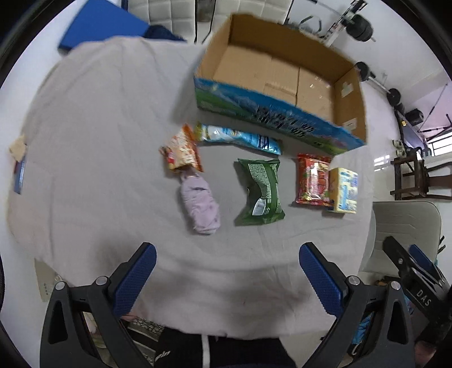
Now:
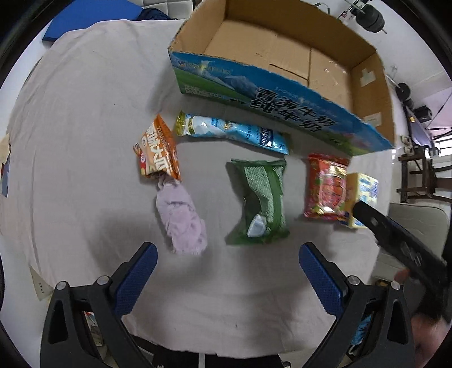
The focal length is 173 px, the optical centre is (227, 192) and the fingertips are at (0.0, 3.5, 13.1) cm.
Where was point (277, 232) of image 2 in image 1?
[275, 213]
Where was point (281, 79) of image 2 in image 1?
[274, 100]
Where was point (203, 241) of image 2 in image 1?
[218, 220]
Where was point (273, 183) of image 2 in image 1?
[270, 175]
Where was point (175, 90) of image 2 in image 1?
[192, 105]
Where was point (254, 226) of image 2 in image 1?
[257, 207]
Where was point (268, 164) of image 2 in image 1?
[266, 162]
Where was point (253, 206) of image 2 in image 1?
[255, 195]
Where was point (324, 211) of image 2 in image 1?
[312, 198]
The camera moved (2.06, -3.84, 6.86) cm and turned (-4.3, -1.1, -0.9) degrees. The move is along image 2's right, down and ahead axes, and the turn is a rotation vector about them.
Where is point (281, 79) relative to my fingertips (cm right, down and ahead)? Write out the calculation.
In image 1: (274, 100)
Lens distortion: too large to triangulate
Depth by eye ≈ 14.6 cm
Right of the camera ≈ 5.7 cm
Down from the camera ≈ -11.7 cm
From the fingertips = (right, down, depth) - fingertips = (5.7, -11.7, 14.6) - (0.0, 3.5, 13.1) = (5.7, -15.2, 1.5) cm
Between the fingers? no
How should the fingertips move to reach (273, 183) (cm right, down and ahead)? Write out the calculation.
In image 1: (270, 175)
Lens distortion: small
Corrected for the turn = (270, 175) rotated by (4.3, 1.1, 0.9) degrees = (274, 162)
Parallax in y = 162 - 183 = -21 px
Pixels from centre = 162 - 192 = -30 px
Depth = (focal length · move down - pixels from centre · move ahead) / parallax = (173 · (-3.84) - (-30) · 6.86) / (-21) = (-664.32 - (-205.8)) / (-21) = -458.52 / (-21) = 21.8 cm
Right of the camera = (x - centre x) · depth / focal length = (273 - 227) · 21.8 / 173 = 5.8 cm
Down from the camera = (y - centre y) · depth / focal length = (183 - 192) · 21.8 / 173 = -1.1 cm
From the fingertips = (right, down, depth) - fingertips = (5.8, -1.1, 21.8) - (0.0, 3.5, 13.1) = (5.8, -4.6, 8.7) cm
Between the fingers? no
